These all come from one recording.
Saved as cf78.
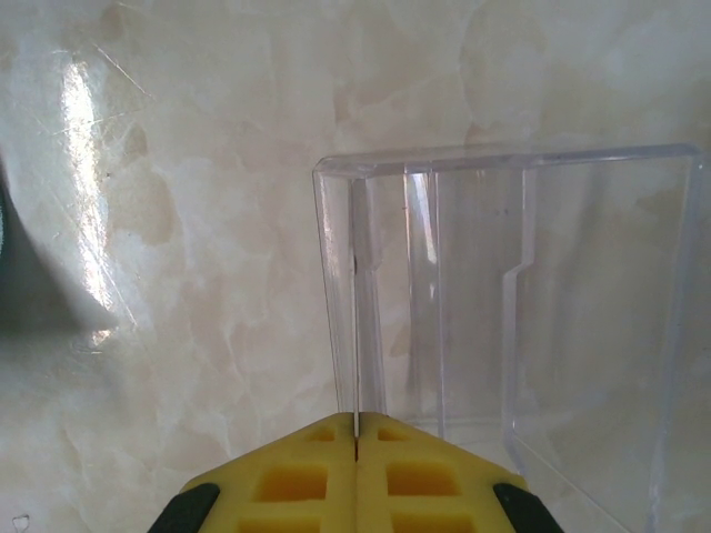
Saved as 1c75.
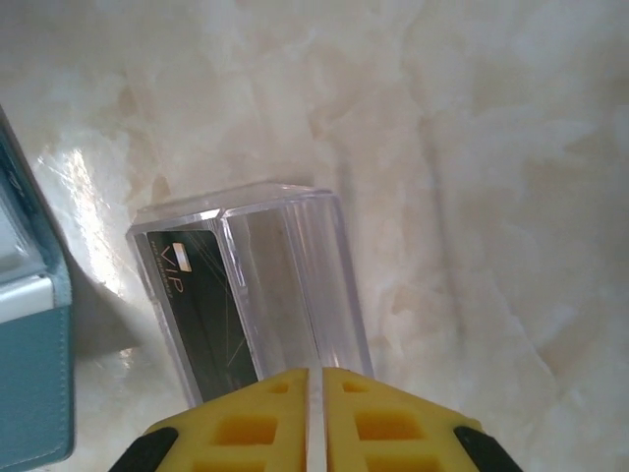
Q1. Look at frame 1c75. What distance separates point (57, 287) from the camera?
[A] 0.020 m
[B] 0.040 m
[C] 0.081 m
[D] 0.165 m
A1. [D] 0.165 m

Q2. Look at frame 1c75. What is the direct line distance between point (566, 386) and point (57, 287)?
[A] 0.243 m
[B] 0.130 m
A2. [A] 0.243 m

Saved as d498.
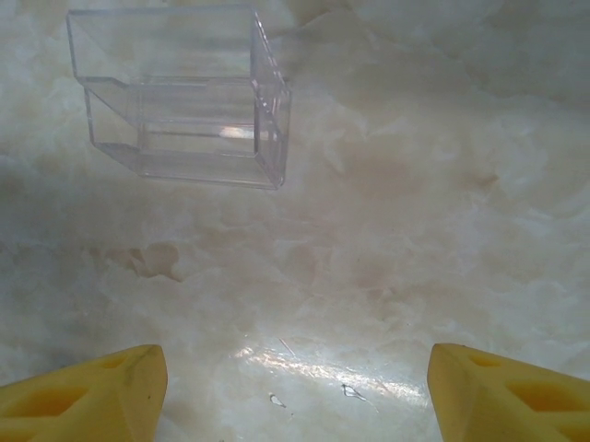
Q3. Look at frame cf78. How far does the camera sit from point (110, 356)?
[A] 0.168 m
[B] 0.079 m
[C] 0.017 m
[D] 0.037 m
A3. [A] 0.168 m

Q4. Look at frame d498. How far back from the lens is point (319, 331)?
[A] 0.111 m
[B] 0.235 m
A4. [B] 0.235 m

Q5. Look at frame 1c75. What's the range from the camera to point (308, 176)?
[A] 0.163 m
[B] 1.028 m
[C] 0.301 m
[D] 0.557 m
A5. [A] 0.163 m

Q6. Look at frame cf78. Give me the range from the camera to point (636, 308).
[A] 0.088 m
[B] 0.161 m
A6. [B] 0.161 m

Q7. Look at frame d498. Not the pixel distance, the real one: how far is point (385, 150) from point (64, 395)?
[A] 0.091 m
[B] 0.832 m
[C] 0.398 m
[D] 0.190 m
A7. [D] 0.190 m

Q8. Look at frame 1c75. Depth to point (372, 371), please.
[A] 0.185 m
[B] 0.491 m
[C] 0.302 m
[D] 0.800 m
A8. [A] 0.185 m

